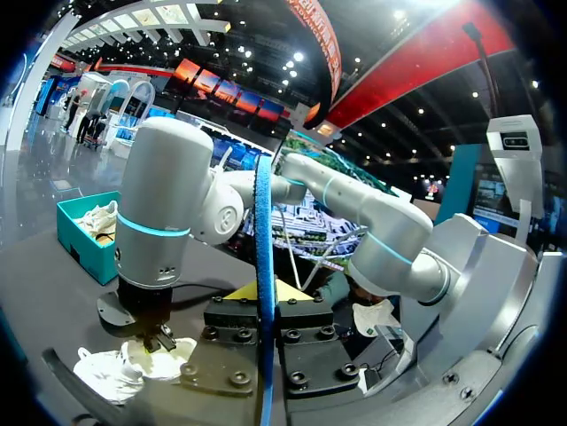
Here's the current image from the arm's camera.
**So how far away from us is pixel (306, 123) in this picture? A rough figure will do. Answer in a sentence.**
The photo places pixel (306, 123) at a depth of 6.6 meters.

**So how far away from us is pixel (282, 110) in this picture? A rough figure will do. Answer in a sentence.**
The photo places pixel (282, 110) at a depth of 6.6 meters.

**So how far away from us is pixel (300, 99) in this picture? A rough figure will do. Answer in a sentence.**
The photo places pixel (300, 99) at a depth of 6.3 meters.

